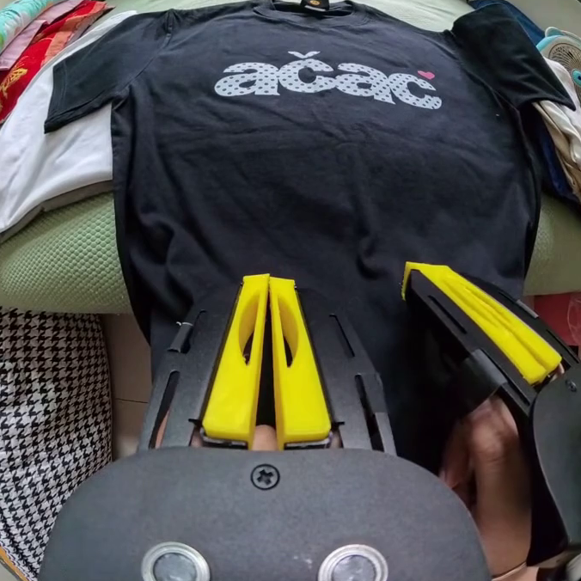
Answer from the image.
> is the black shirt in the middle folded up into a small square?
no, it's spread out
> What's the camera's distance to the soft black t-shirt at (319,168)?
21.5 centimeters
> Please tell me the depth of the point at (111,396) as seen from the camera.
56.0 centimeters
> I'd like the distance from the camera to the quilted green bed at (60,253).
20.1 centimeters
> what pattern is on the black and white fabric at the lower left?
houndstooth
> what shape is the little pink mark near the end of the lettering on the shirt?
heart
